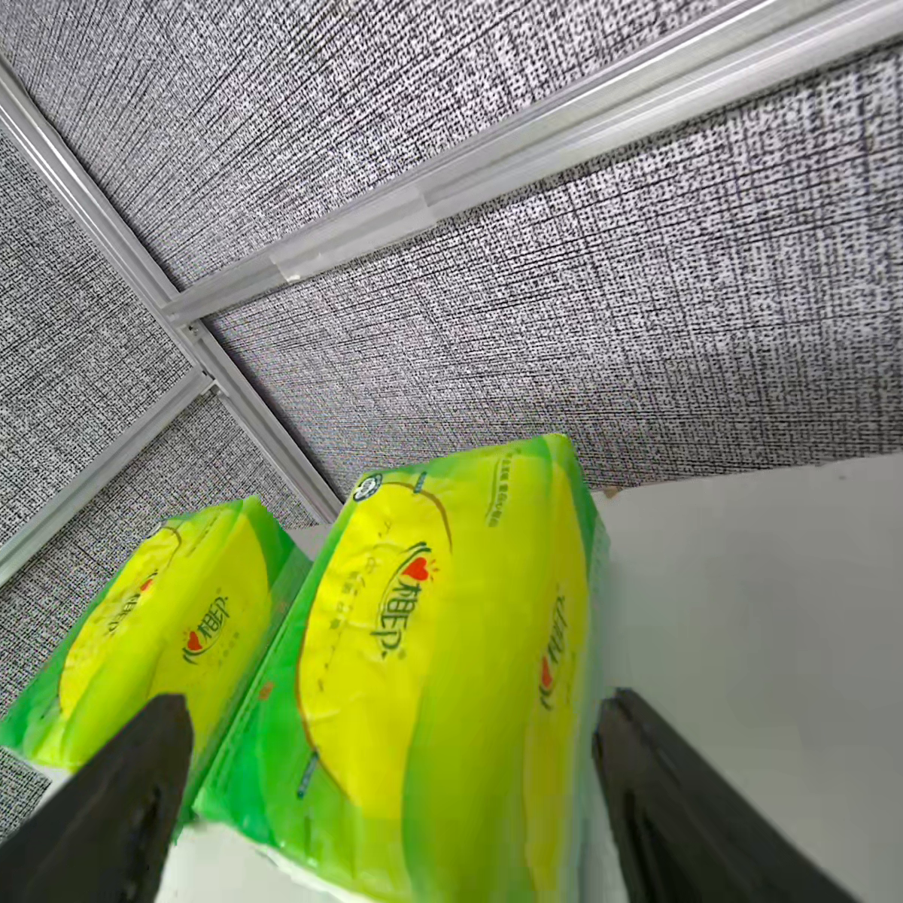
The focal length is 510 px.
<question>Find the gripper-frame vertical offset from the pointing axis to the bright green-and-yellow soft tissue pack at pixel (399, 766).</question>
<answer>down 3.3 cm</answer>
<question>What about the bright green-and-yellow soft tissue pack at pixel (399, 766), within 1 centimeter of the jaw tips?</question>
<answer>no</answer>
